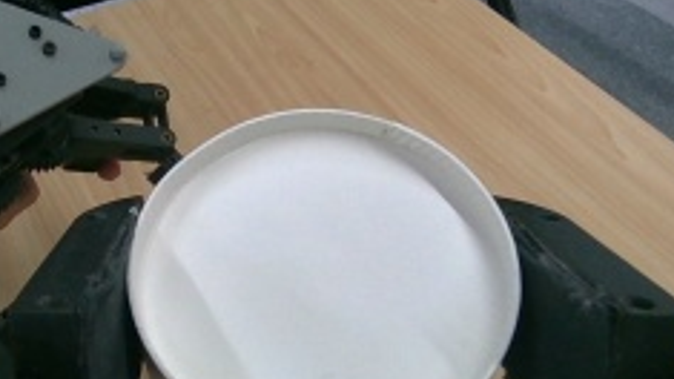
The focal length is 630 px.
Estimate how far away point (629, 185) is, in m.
0.440
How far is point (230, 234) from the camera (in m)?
0.084
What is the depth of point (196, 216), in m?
0.085
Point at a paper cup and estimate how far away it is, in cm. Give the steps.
Pixel: (325, 265)
Opposite edges: (139, 330), (511, 330)
Size in the image = 511 - 139 = 372 px
True size ≈ 4.4 cm
Distance from the camera = focal length × true size / size in the image = 630 × 4.4 / 372 = 7.5 cm
